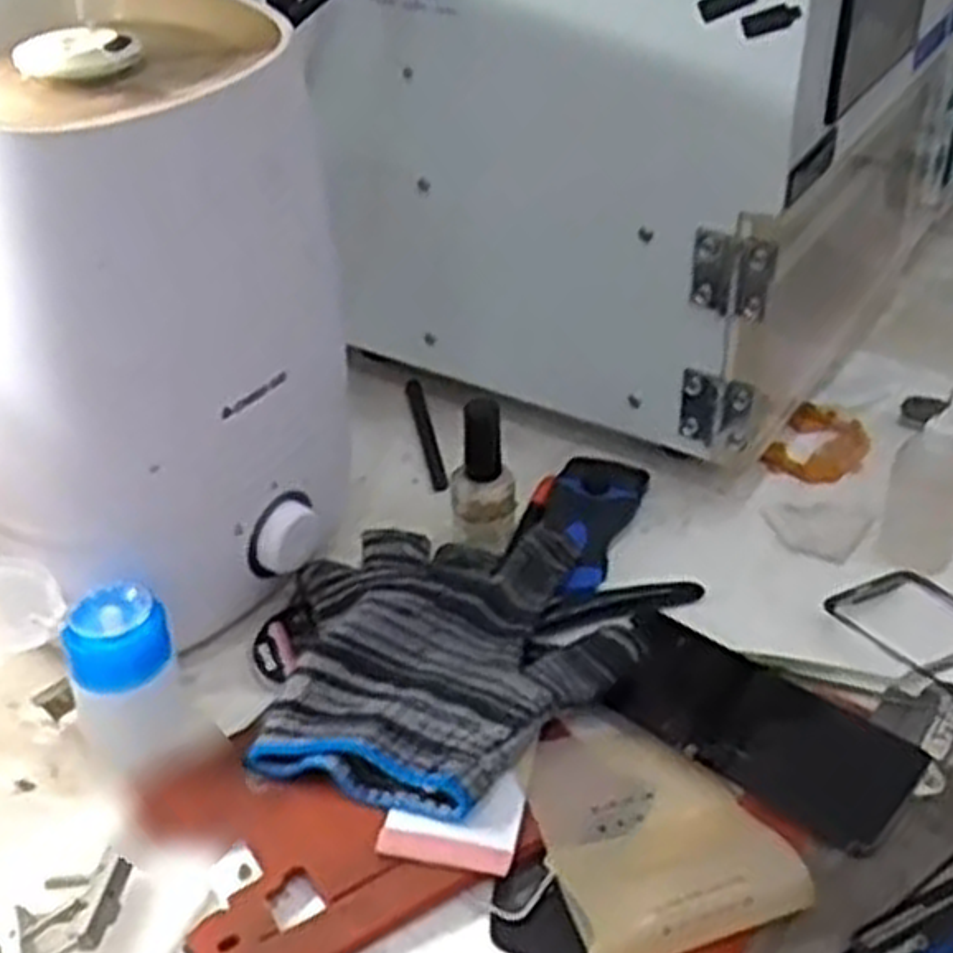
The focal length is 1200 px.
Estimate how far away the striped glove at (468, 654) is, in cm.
52.2
